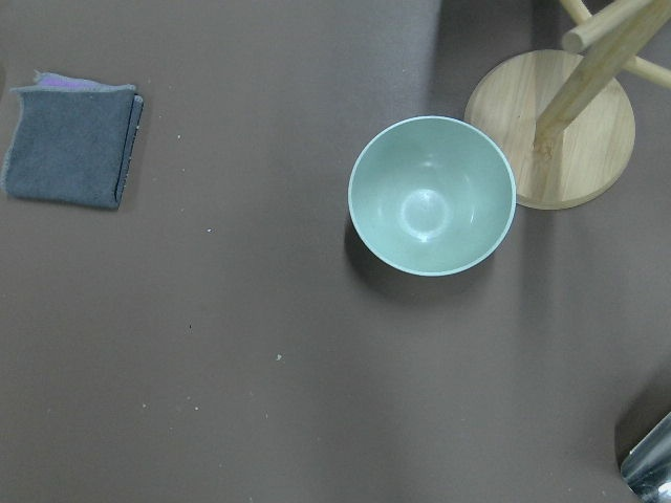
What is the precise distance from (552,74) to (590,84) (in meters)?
0.120

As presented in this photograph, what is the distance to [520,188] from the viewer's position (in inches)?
17.05

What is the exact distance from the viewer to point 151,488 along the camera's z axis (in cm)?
43.4

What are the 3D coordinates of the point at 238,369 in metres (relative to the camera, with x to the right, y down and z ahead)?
(-0.090, 0.109, 0.443)

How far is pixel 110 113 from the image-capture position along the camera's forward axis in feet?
1.584

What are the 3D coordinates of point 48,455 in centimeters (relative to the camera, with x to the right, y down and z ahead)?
(-26.7, 19.1, 44.8)

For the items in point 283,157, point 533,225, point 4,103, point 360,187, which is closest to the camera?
point 360,187

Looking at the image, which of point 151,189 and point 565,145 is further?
point 151,189

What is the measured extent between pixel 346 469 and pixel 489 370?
0.496ft

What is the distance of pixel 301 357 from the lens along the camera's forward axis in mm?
439

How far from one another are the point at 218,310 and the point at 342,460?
0.571 ft

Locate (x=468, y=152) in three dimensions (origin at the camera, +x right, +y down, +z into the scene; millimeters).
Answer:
(112, -83, 414)

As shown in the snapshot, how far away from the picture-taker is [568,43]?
8.08 inches

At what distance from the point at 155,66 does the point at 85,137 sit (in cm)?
10.1

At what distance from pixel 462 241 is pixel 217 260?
0.744 feet

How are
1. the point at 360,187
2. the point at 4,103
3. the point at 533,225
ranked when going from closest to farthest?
the point at 360,187, the point at 533,225, the point at 4,103

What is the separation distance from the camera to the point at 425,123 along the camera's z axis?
1.336 ft

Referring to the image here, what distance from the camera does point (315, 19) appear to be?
489mm

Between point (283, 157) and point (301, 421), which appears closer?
point (301, 421)

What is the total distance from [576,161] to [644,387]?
20.1cm

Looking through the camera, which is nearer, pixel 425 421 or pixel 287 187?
pixel 425 421

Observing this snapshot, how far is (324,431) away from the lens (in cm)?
42.8

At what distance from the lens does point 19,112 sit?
504 millimetres
